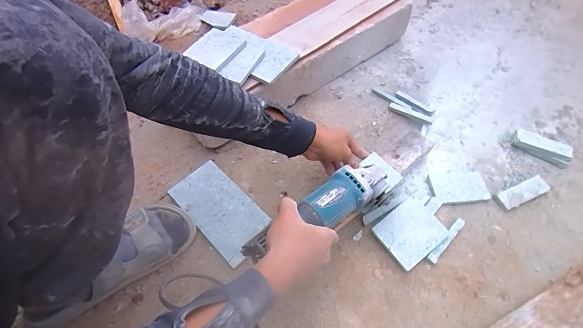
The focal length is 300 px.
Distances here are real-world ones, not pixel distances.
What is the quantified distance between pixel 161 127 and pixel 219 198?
0.239 meters

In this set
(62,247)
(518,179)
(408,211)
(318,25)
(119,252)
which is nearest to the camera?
(62,247)

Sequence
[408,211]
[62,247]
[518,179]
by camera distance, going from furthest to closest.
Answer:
1. [518,179]
2. [408,211]
3. [62,247]

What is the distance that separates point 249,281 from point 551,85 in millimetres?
850

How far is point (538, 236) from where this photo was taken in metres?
0.522

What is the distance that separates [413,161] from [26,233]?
21.60 inches

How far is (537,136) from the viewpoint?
62.4 centimetres

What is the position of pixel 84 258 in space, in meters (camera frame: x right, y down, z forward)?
(-0.233, 0.107, 0.344)

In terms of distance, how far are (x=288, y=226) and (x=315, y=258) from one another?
50mm

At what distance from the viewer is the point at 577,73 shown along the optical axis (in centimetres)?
76.5

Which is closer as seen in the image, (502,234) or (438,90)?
(502,234)

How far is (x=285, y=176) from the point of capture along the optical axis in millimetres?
598

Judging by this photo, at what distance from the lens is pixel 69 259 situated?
13.13 inches

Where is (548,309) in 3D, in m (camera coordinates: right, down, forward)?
(0.366, 0.207, 0.433)

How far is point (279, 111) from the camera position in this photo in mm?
432

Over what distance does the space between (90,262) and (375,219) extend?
0.419 meters

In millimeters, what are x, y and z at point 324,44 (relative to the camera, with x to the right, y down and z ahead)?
(69, -254, 645)

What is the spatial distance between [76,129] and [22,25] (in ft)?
0.215

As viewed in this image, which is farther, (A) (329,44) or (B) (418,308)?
(A) (329,44)

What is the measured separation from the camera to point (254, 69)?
1.923 feet

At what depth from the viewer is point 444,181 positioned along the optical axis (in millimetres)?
578

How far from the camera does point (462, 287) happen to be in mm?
477

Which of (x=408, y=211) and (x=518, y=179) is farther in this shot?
(x=518, y=179)
